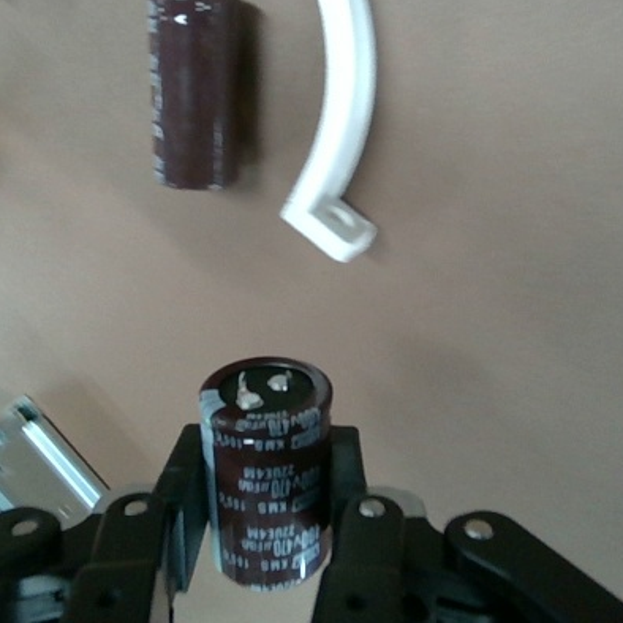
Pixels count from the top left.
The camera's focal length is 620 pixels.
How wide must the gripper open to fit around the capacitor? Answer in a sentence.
Side to side, the width of the capacitor is about 2.7 cm.

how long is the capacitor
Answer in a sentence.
A ruler laid along the capacitor would read about 5.2 cm.

